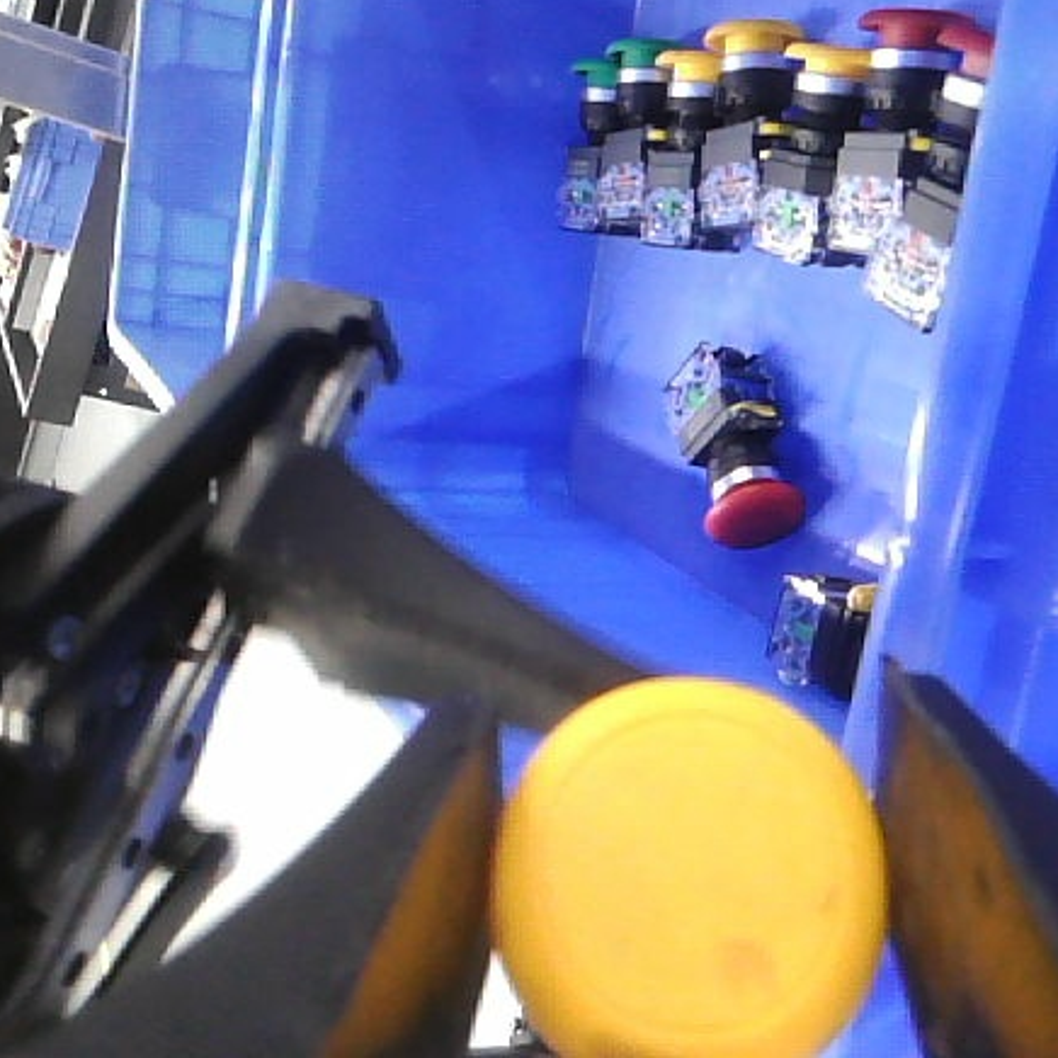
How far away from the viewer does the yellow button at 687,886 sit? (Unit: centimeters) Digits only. 9.8
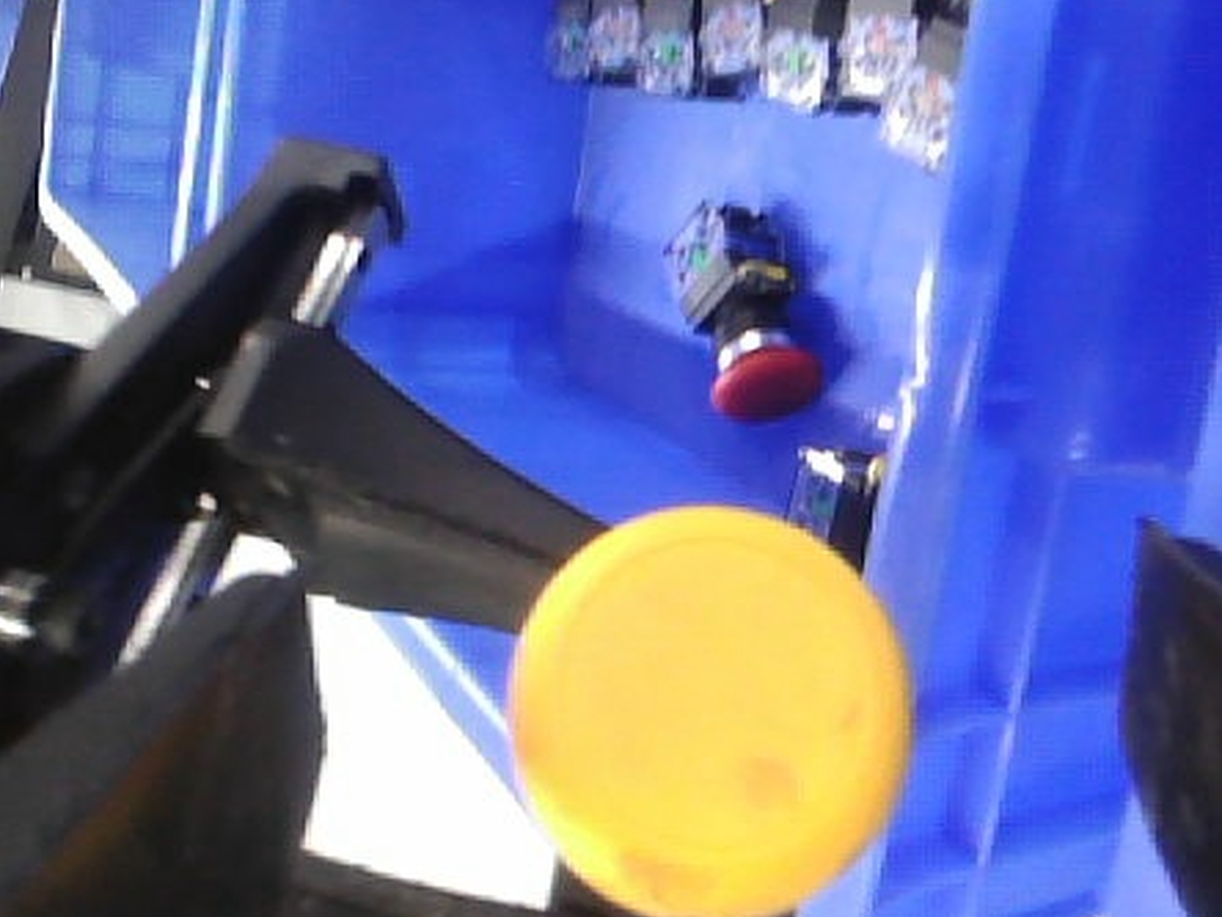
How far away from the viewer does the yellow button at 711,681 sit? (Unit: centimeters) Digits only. 12.6
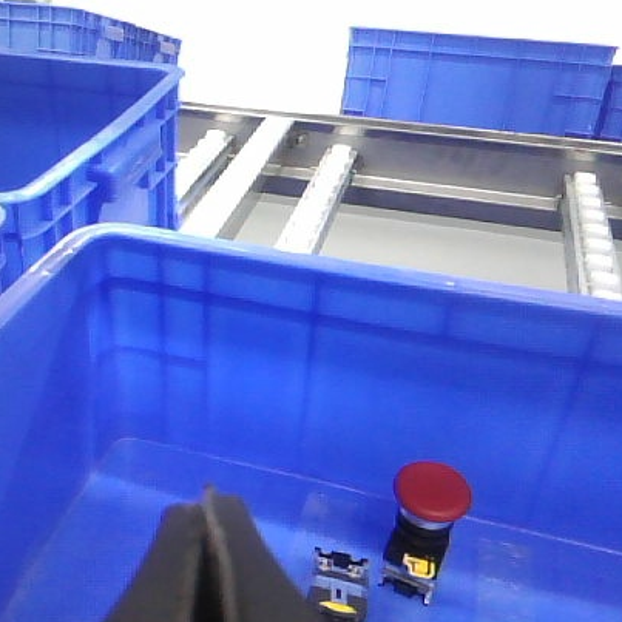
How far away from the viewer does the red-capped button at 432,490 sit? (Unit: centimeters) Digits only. 37.6
